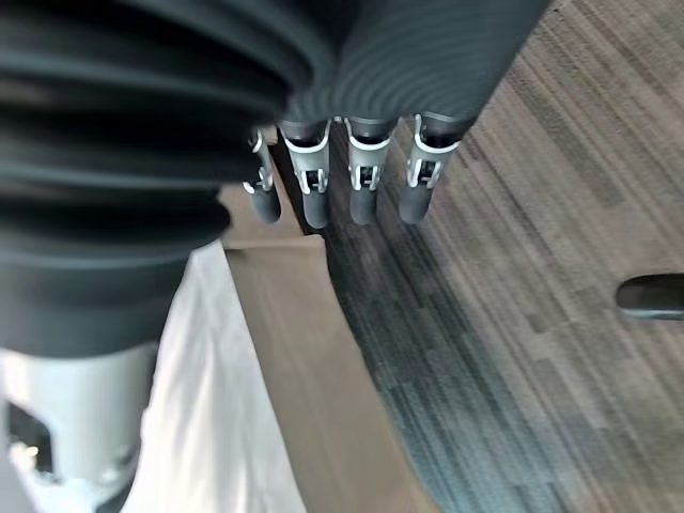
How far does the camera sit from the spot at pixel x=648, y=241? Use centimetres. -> 56.5cm
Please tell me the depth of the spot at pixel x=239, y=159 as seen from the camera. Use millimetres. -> 63mm
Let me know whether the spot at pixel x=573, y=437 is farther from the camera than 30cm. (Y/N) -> Y
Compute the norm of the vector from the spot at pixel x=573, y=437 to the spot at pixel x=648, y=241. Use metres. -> 0.373m
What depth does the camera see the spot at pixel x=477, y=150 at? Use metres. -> 0.746m
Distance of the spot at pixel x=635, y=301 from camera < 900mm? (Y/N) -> Y
